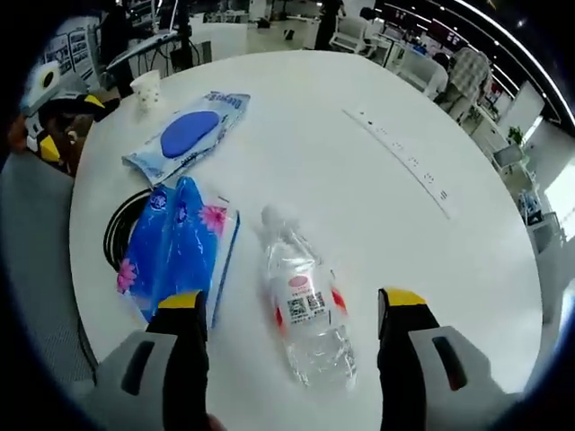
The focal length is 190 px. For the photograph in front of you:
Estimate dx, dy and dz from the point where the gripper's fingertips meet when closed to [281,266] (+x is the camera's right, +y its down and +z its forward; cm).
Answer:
(-1.8, -1.7, 0.5)

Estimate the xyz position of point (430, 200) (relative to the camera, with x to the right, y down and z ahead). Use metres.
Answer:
(0.225, -0.019, 0.247)

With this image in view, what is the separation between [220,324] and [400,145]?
386 millimetres

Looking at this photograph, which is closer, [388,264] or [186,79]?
[388,264]

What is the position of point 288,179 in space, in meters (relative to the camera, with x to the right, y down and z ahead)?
(-0.002, -0.040, 0.227)

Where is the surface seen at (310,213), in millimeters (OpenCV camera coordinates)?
(22, 1, 208)

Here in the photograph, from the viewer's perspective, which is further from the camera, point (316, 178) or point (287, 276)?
point (316, 178)

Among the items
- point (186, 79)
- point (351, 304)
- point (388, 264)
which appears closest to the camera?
point (351, 304)

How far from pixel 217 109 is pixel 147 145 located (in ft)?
0.425

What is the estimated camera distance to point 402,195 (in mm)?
241

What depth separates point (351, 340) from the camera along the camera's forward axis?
5.78 inches

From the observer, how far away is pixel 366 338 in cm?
14.8

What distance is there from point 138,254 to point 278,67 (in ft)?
1.750

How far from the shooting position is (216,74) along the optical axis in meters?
0.371

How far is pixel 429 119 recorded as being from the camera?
41.2cm

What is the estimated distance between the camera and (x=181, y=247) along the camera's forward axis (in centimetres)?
14.7

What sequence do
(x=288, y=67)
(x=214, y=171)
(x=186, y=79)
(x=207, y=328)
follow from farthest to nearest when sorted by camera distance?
(x=288, y=67) → (x=186, y=79) → (x=214, y=171) → (x=207, y=328)

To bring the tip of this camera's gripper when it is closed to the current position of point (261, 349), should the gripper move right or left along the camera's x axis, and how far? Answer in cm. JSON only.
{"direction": "left", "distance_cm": 3.7}

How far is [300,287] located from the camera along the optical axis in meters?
0.122

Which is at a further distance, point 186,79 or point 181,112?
point 186,79

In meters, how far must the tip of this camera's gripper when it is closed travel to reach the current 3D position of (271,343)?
0.069

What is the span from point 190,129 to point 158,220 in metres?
0.162

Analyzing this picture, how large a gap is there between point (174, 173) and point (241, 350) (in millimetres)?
209

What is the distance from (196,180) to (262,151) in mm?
95

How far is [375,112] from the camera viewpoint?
34.9 centimetres

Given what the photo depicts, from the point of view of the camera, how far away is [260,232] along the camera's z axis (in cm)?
19.1

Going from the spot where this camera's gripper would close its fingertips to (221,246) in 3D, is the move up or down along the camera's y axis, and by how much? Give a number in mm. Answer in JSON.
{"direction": "up", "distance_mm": 22}
